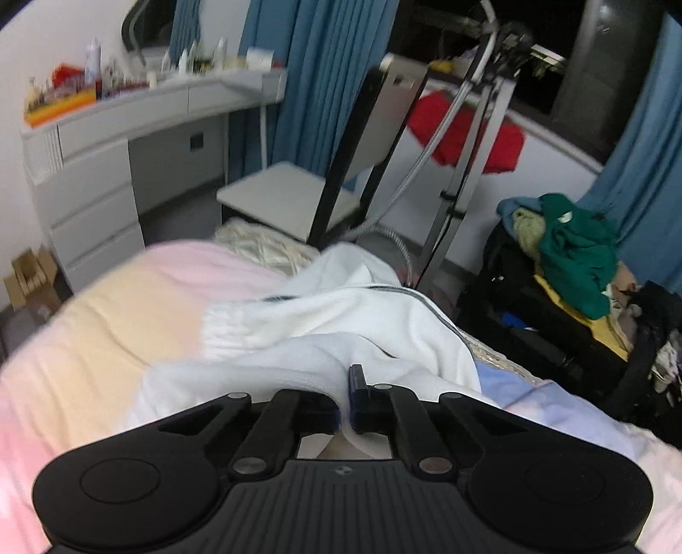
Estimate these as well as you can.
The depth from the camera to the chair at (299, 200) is 1081 millimetres.
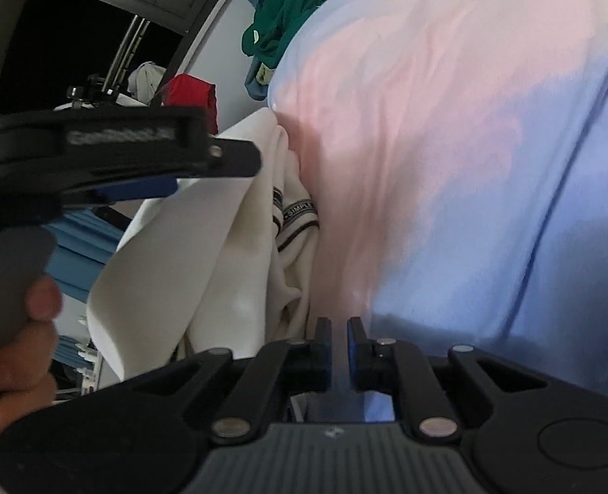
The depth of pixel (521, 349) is 120 millimetres.
